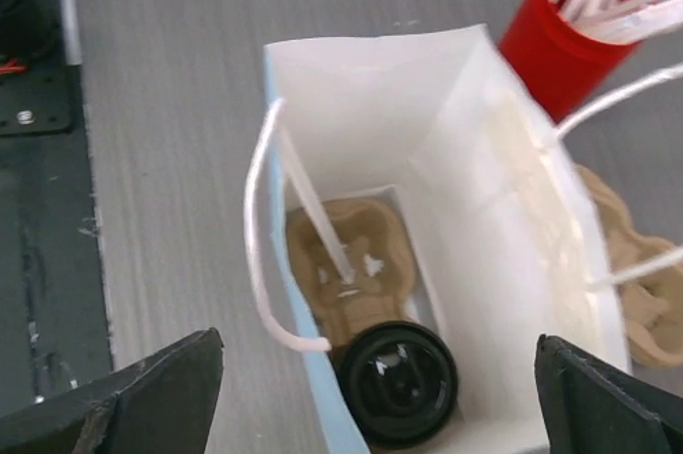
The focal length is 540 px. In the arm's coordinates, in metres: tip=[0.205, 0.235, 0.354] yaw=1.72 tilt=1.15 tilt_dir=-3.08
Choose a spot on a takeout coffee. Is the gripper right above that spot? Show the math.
Takeout coffee: pixel (398, 381)
Going straight down, the gripper lands at: (306, 401)
Error right in the image: about 0.055 m
Error up in the image: about 0.009 m
Image right, in the arm's axes = (cos(yaw), sin(yaw)) = (cos(1.72), sin(1.72)) = (-0.149, 0.989)
Image up, in the arm's axes = (-sin(yaw), cos(yaw)) = (-0.989, -0.149)
Move = error right * image right + error up * image up = 0.055 * (-0.149, 0.989) + 0.009 * (-0.989, -0.149) = (-0.017, 0.053) m
New position = tip + move = (0.205, 0.235) + (-0.017, 0.053) = (0.188, 0.288) m
Distance to move = sqrt((-0.017)^2 + 0.053^2) = 0.056 m
Lined up (within 0.02 m)? 0.056 >= 0.02, so no
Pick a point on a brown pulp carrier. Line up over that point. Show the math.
Brown pulp carrier: pixel (355, 260)
Going straight down, the gripper lands at: (306, 401)
Error right in the image: about 0.038 m
Error up in the image: about 0.125 m
Image right, in the arm's axes = (cos(yaw), sin(yaw)) = (cos(1.72), sin(1.72)) = (-0.149, 0.989)
Image up, in the arm's axes = (-sin(yaw), cos(yaw)) = (-0.989, -0.149)
Move = error right * image right + error up * image up = 0.038 * (-0.149, 0.989) + 0.125 * (-0.989, -0.149) = (-0.129, 0.019) m
New position = tip + move = (0.205, 0.235) + (-0.129, 0.019) = (0.076, 0.254) m
Distance to move = sqrt((-0.129)^2 + 0.019^2) = 0.130 m
Lined up before moving (within 0.02 m)? 0.130 >= 0.02, so no
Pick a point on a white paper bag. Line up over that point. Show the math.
White paper bag: pixel (493, 213)
Going straight down, the gripper lands at: (306, 401)
Error right in the image: about 0.102 m
Error up in the image: about 0.110 m
Image right, in the arm's axes = (cos(yaw), sin(yaw)) = (cos(1.72), sin(1.72)) = (-0.149, 0.989)
Image up, in the arm's axes = (-sin(yaw), cos(yaw)) = (-0.989, -0.149)
Move = error right * image right + error up * image up = 0.102 * (-0.149, 0.989) + 0.110 * (-0.989, -0.149) = (-0.124, 0.084) m
New position = tip + move = (0.205, 0.235) + (-0.124, 0.084) = (0.081, 0.319) m
Distance to move = sqrt((-0.124)^2 + 0.084^2) = 0.150 m
Lined up before moving (within 0.02 m)? 0.150 >= 0.02, so no
